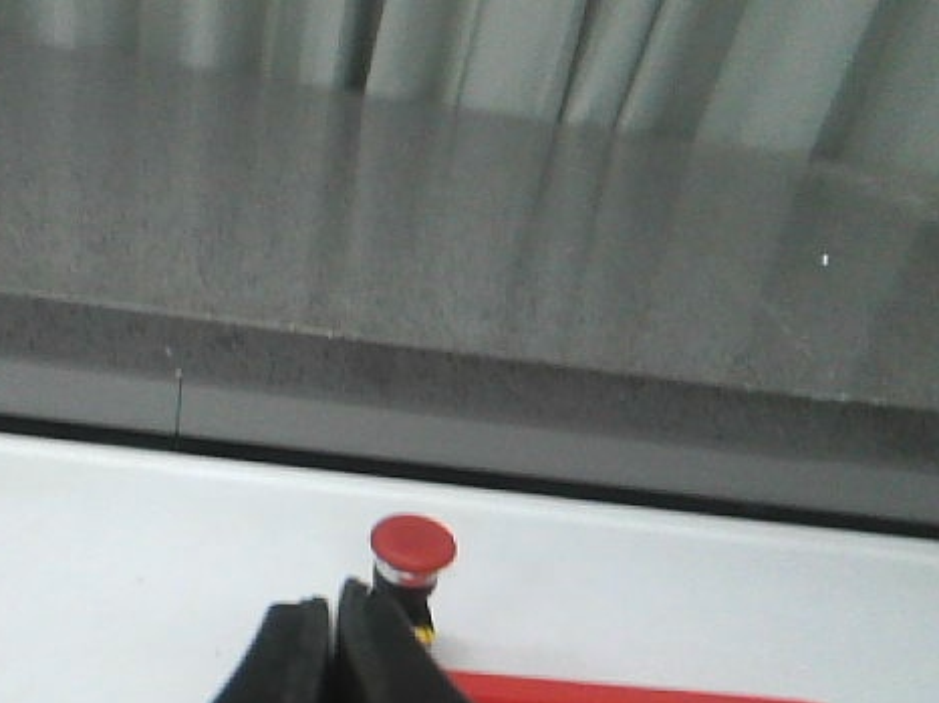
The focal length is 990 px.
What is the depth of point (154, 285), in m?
0.577
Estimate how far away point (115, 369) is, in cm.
57.1
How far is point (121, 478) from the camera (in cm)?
57.3
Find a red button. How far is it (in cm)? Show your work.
Position in the image: (412, 542)
Opposite edges: (371, 535), (454, 552)
Size in the image = √((454 − 371)² + (552 − 535)²) = 85 px
Real size ≈ 3.7 cm
Distance = focal length × real size ÷ size in the image = 990 × 3.7 ÷ 85 = 43.1 cm
